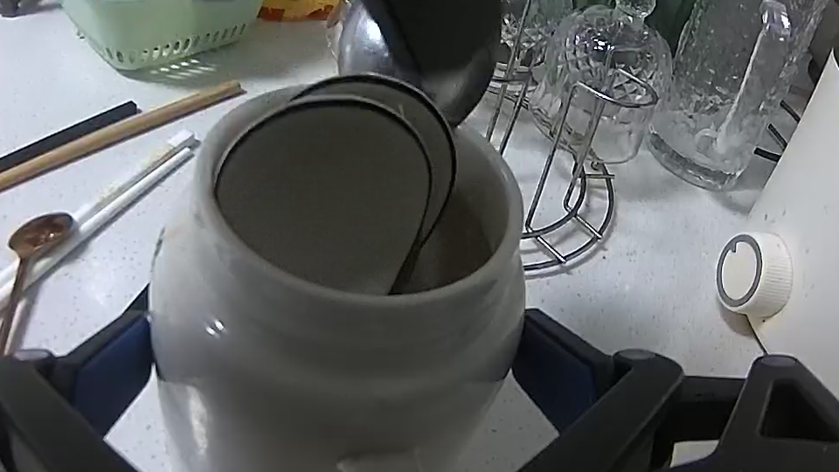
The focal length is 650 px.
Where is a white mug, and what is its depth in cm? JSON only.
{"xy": [336, 328], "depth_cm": 9.6}
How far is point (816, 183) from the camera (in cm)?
22.7
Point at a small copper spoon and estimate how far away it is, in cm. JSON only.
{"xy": [39, 240], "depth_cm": 25.6}
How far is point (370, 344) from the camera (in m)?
0.10
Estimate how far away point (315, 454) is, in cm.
10.3
